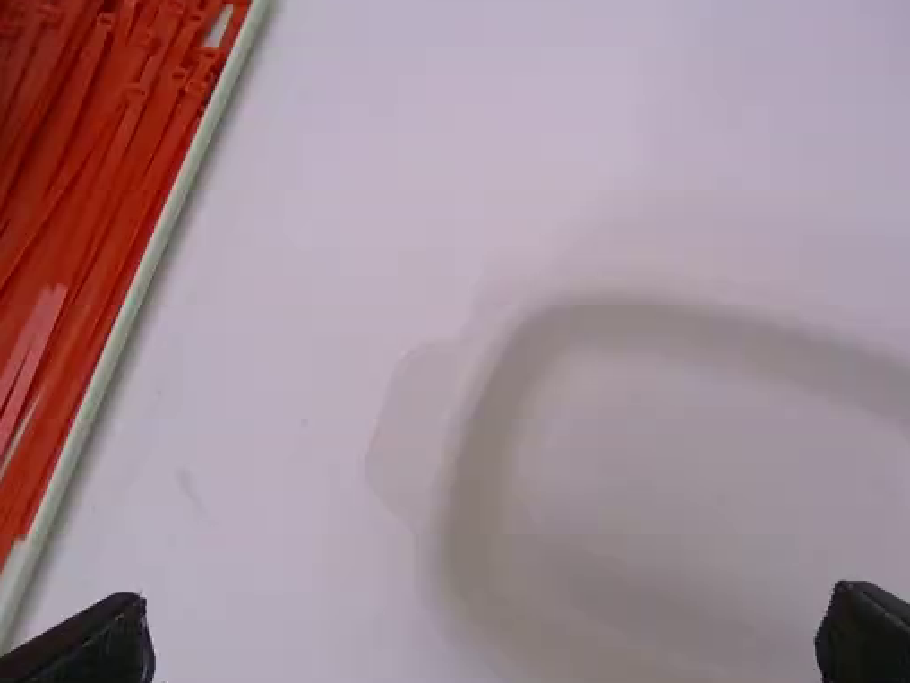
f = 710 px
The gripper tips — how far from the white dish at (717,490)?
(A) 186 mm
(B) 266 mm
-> (A)
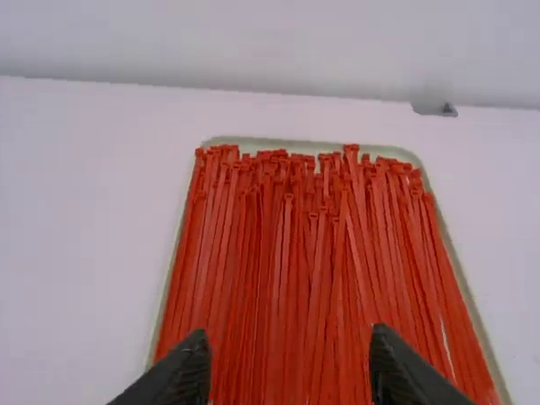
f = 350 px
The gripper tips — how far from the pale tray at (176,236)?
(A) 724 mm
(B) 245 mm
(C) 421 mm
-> (B)
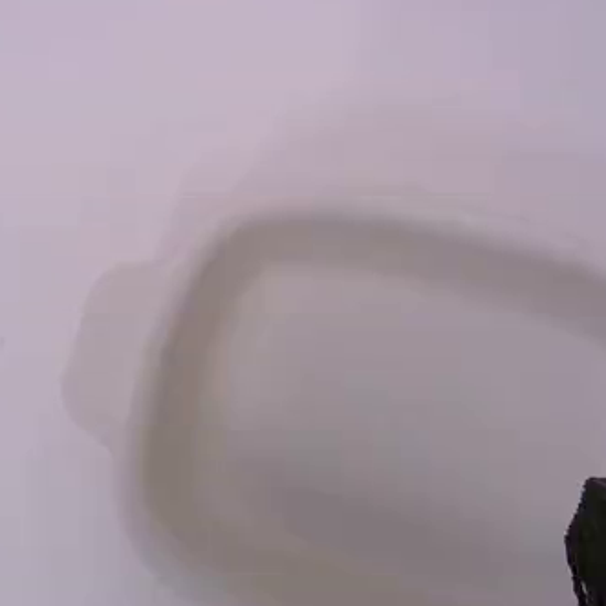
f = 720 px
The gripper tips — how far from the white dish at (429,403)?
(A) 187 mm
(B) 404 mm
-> (A)
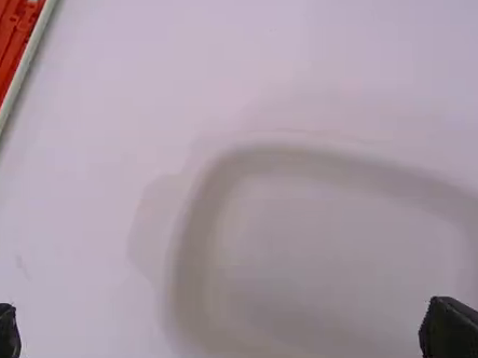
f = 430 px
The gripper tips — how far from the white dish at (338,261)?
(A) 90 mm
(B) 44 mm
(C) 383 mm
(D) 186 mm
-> (D)
